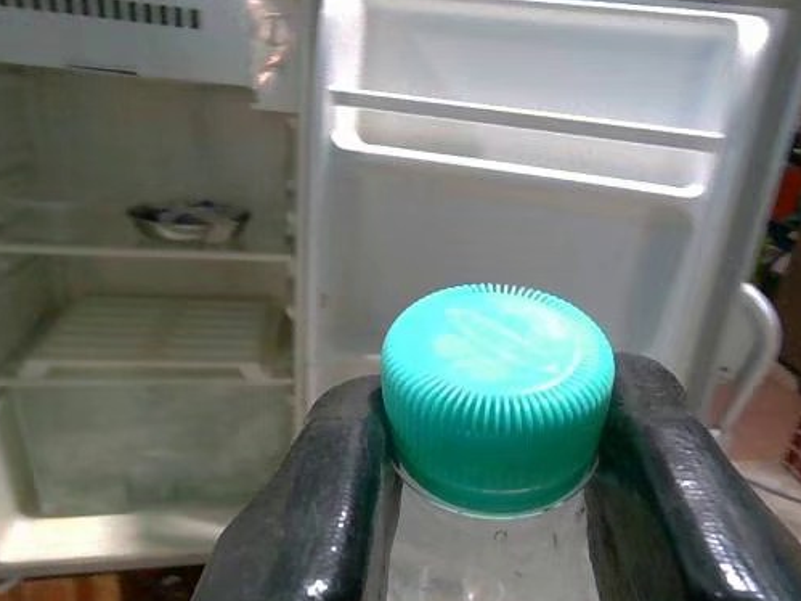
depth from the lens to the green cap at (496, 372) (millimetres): 77
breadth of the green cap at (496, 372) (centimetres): 2.8
